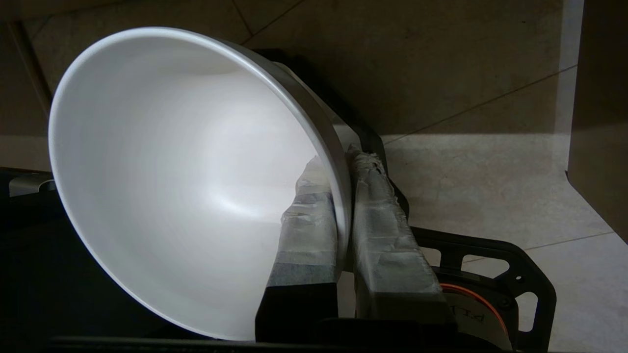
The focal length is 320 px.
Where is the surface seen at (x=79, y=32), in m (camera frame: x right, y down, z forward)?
(-0.544, -0.336, 0.717)

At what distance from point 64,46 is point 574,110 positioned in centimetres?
106.2

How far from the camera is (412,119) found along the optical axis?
594 mm

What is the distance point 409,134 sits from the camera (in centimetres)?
60.7

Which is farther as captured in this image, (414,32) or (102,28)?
(102,28)

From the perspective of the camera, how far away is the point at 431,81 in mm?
557

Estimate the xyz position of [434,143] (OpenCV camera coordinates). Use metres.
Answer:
(0.226, -0.065, 0.599)

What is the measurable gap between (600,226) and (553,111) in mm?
238

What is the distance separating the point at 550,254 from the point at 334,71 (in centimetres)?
55.2

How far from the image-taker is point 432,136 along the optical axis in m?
0.595

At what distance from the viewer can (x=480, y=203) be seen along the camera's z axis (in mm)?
617

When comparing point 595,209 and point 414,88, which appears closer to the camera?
point 595,209

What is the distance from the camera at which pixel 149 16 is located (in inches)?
25.70

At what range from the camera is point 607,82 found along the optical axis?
38.2 cm

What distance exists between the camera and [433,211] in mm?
655

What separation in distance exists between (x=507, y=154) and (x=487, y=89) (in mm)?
124

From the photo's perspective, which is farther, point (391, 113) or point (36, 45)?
point (36, 45)

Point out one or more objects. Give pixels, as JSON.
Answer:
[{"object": "dish", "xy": [186, 186]}]
